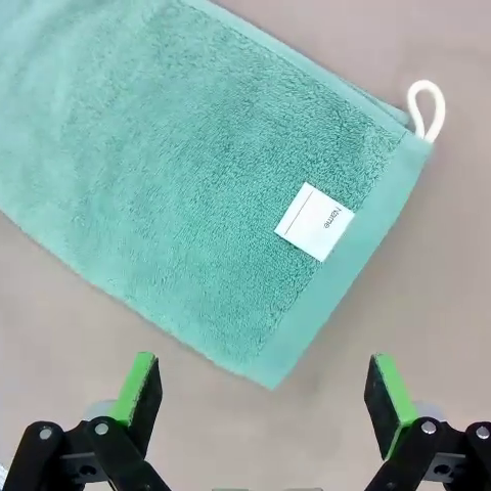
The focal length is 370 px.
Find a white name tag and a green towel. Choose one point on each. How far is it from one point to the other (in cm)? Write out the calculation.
White name tag: at (313, 224), depth ~ 20.1 cm
Green towel: at (147, 135), depth ~ 19.5 cm
Offset in the image plane ~ 10.6 cm
Depth offset = 20.1 - 19.5 = 0.6 cm
Total distance = sqrt(offset in the image plane**2 + depth offset**2) = sqrt(10.6**2 + 0.6**2) = 10.6 cm
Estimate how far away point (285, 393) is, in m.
0.23
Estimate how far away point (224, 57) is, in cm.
18.2
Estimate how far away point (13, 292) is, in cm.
22.2
